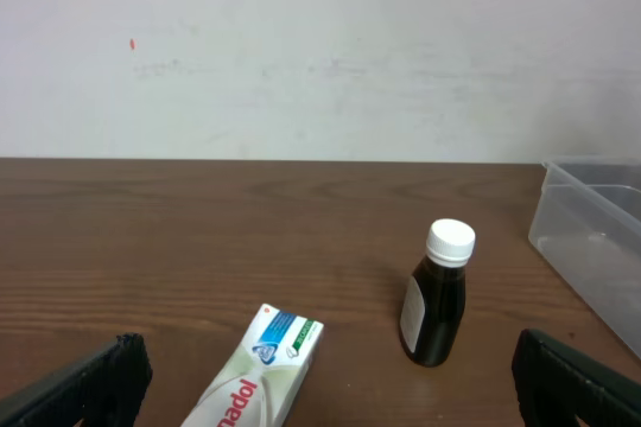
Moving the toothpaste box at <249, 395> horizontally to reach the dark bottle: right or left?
right
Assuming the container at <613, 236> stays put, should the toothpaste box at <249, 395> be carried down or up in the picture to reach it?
up
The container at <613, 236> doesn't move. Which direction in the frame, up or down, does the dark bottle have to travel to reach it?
up
